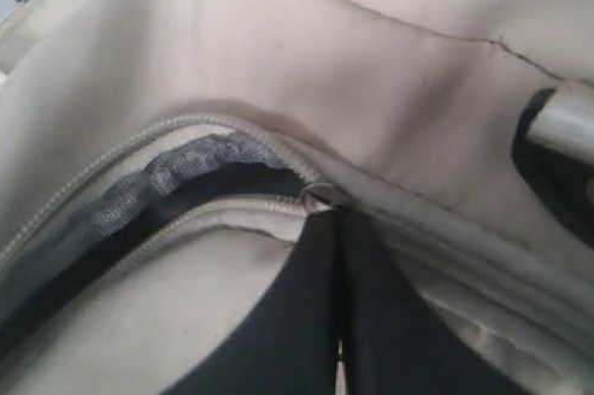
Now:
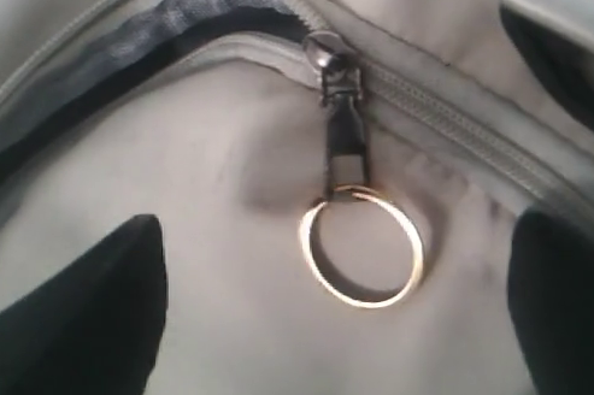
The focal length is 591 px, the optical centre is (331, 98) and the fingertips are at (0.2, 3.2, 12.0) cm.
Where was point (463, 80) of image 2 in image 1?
[466, 223]
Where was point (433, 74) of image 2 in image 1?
[434, 218]
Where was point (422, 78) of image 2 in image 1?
[423, 223]
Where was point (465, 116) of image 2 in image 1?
[471, 257]
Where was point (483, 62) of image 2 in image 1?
[486, 205]
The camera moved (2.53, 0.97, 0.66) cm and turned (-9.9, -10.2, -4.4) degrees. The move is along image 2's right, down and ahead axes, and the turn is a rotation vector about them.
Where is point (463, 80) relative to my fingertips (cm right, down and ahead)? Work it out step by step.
In image 1: (466, 223)
Lens distortion: small
Without the rotation = (466, 223) rotated by (9.9, 10.2, 4.4) degrees = (571, 137)
Shift in x = 571 - 463 = 108 px
Pixels from centre = 571 - 331 = 240 px
Depth = (focal length * move right - pixels from centre * move ahead) / shift = (591 * 2.53 - 240 * 0.66) / 108 = (1495.23 - 158.4) / 108 = 1336.83 / 108 = 12.4 cm
Right of the camera = (x - centre x) * depth / focal length = (463 - 331) * 12.4 / 591 = 2.8 cm
Down from the camera = (y - centre y) * depth / focal length = (80 - 98) * 12.4 / 591 = -0.4 cm
From the fingertips = (right, down, depth) - fingertips = (2.8, -0.4, 12.4) - (0.2, 3.2, 12.0) = (2.6, -3.6, 0.4) cm
Between the fingers? no
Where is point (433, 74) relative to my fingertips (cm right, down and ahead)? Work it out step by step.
In image 1: (434, 218)
Lens distortion: small
Without the rotation = (434, 218) rotated by (9.9, 10.2, 4.4) degrees = (538, 129)
Shift in x = 538 - 433 = 105 px
Pixels from centre = 538 - 331 = 207 px
Depth = (focal length * move right - pixels from centre * move ahead) / shift = (591 * 2.53 - 207 * 0.66) / 105 = (1495.23 - 136.62) / 105 = 1358.61 / 105 = 12.9 cm
Right of the camera = (x - centre x) * depth / focal length = (433 - 331) * 12.9 / 591 = 2.2 cm
Down from the camera = (y - centre y) * depth / focal length = (74 - 98) * 12.9 / 591 = -0.5 cm
From the fingertips = (right, down, depth) - fingertips = (2.2, -0.5, 12.9) - (0.2, 3.2, 12.0) = (2.0, -3.7, 0.9) cm
Between the fingers? no
